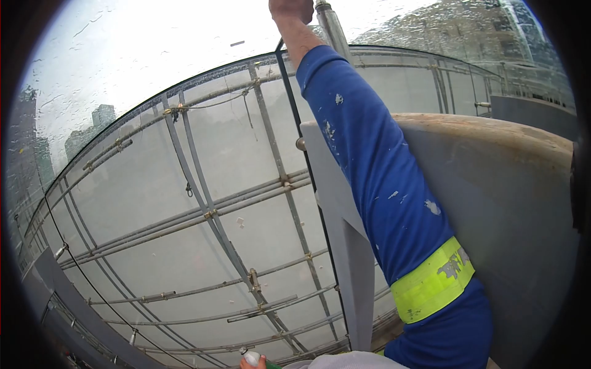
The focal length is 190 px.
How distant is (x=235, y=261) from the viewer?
161.2 cm

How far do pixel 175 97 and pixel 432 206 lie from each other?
1.73 meters

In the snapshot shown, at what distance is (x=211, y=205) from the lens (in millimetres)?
1489

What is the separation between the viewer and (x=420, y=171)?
0.16 m

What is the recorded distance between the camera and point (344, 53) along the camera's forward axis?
0.997 feet

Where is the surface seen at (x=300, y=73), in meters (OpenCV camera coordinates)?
(0.005, -0.146, 0.219)

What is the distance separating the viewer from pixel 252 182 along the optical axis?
5.549ft

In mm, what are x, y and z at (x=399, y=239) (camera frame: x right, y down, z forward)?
(90, 48, 142)

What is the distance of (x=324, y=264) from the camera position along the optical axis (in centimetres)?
203.6

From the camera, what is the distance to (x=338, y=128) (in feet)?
0.65

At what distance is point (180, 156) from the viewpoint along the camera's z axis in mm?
1357

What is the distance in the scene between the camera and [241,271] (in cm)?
169.0

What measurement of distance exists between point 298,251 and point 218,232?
0.98 meters

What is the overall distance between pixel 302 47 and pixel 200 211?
1.56 metres

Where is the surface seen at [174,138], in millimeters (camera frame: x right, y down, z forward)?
(-1008, -386, 1299)

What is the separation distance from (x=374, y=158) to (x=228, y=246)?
164.2 cm
